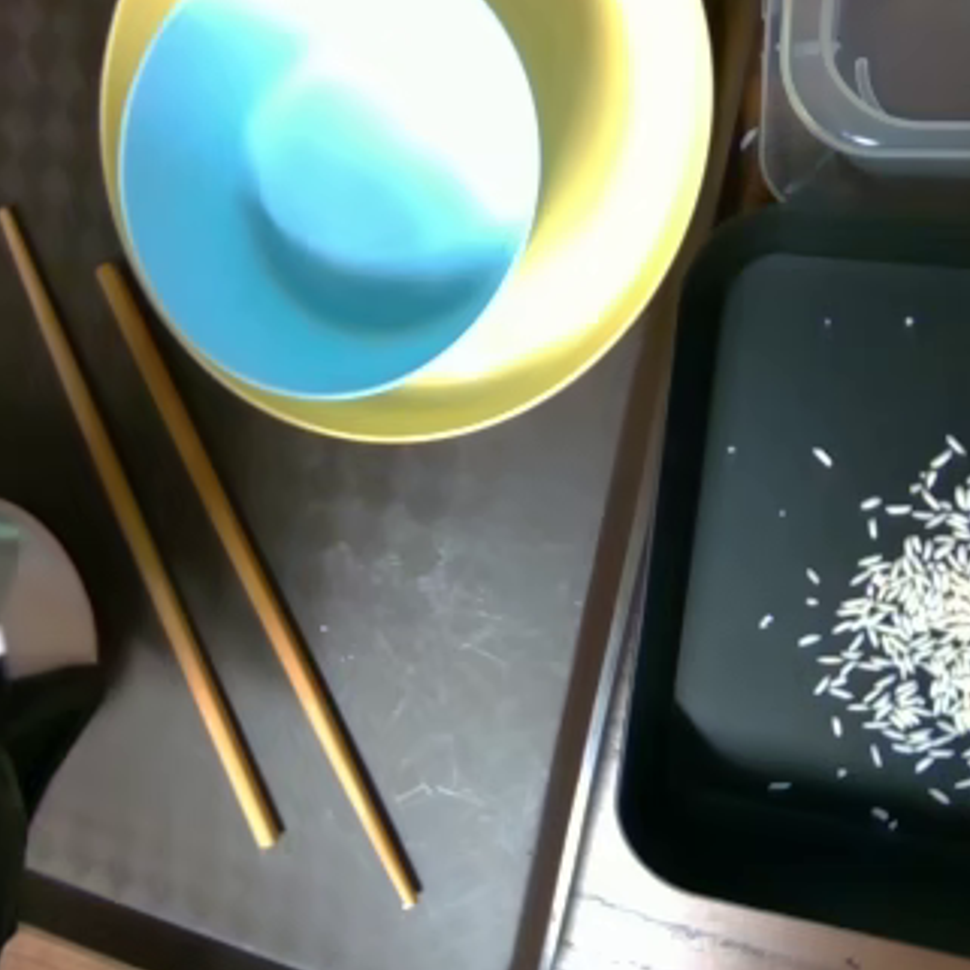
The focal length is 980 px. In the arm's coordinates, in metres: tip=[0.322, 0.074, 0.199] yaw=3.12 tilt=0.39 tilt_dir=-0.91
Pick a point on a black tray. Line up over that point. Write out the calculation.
Black tray: pixel (808, 364)
Where the gripper would land: (669, 508)
Gap right in the picture ≈ 0.037 m
Gap up in the picture ≈ 0.042 m
Picture right, in the arm's axes = (cos(yaw), sin(yaw)) = (cos(3.12), sin(3.12)) = (-1.000, 0.022)
Picture up, in the arm's axes = (-sin(yaw), cos(yaw)) = (-0.022, -1.000)
Move = gap right * picture right + gap up * picture up = 0.037 * (-1.000, 0.022) + 0.042 * (-0.022, -1.000) = (-0.038, -0.041) m
New position = tip + move = (0.322, 0.074) + (-0.038, -0.041) = (0.284, 0.033) m
Length of the move = sqrt((-0.038)^2 + (-0.041)^2) = 0.056 m
Lined up before moving (within 0.02 m)? 0.056 >= 0.02, so no
